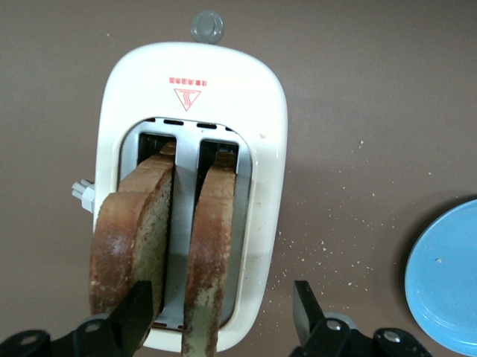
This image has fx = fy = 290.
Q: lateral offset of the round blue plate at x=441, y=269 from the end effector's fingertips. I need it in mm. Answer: Compared with the fingertips, the round blue plate at x=441, y=269 sits off to the side by 252 millimeters to the right.
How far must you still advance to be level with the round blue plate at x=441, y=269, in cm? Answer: Looking down the gripper's axis, the fingertips are behind the round blue plate at x=441, y=269 by 17.8 centimeters.
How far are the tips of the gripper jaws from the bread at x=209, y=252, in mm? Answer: The distance separating the bread at x=209, y=252 from the fingertips is 46 millimeters.
